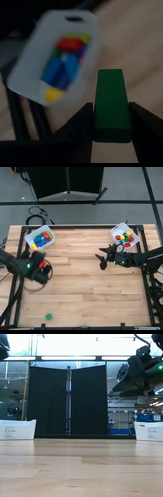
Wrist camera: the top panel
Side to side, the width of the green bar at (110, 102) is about 0.9 in.
